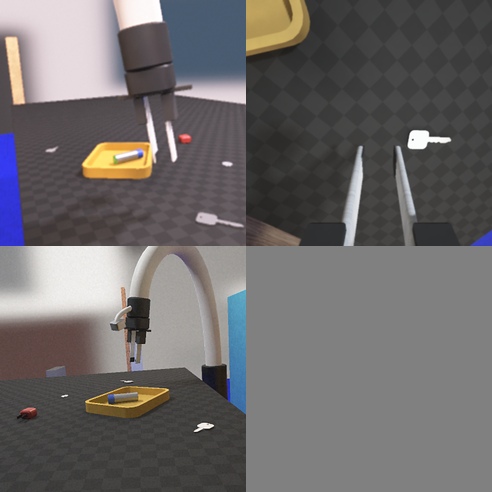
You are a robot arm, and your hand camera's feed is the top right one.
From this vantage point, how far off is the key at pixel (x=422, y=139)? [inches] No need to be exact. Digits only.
8
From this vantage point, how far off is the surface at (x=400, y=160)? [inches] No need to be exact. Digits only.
4
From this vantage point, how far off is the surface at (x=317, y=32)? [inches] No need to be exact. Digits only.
6
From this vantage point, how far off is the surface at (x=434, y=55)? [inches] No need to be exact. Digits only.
7
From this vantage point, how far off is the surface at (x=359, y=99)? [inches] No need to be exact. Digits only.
7
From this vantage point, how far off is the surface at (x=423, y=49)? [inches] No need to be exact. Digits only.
6
